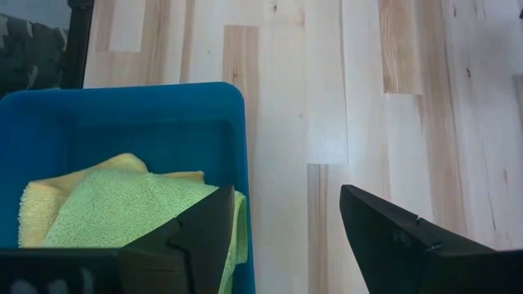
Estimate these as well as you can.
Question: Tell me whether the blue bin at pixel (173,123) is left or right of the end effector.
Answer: Relative to the end effector, the blue bin at pixel (173,123) falls on the left.

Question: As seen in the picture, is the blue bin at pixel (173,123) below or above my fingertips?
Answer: The blue bin at pixel (173,123) appears above the fingertips in the picture.

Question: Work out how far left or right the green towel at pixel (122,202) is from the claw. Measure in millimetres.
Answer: For the fingers to line up with the green towel at pixel (122,202), the hand should shift 124 millimeters to the left.

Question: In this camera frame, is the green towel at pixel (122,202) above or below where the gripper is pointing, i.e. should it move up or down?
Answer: Going by the hand-eye camera, the hand must shift toward the green towel at pixel (122,202) down.

